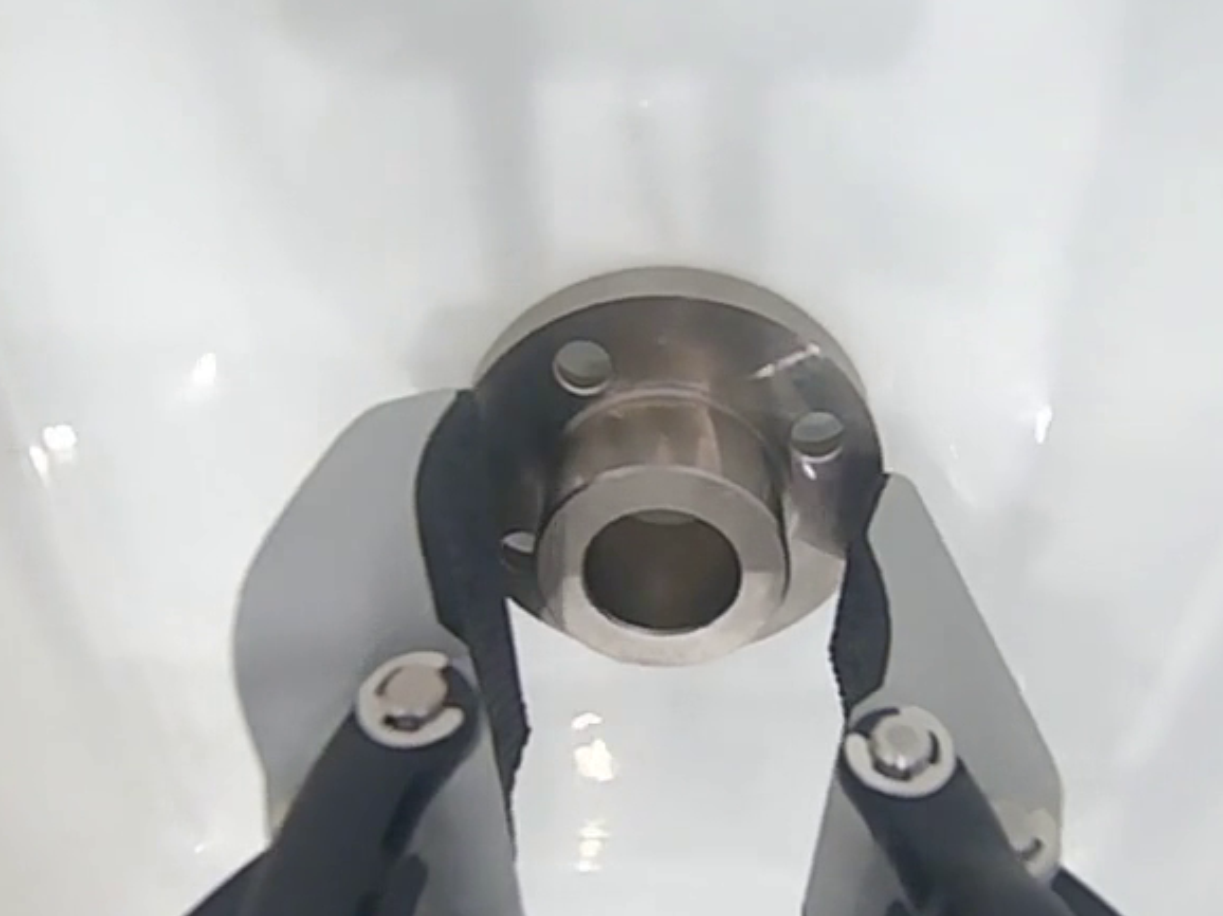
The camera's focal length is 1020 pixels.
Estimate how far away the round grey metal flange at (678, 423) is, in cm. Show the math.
Actual size ≈ 4.8 cm
Edges: (654, 270), (716, 656)
Size in the image = √((716 - 654)² + (656 - 270)²) = 391 px
Depth = focal length × actual size / size in the image = 1020 × 4.8 / 391 = 12.5 cm
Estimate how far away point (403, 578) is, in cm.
10.2
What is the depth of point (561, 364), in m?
0.117
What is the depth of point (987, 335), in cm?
12.2
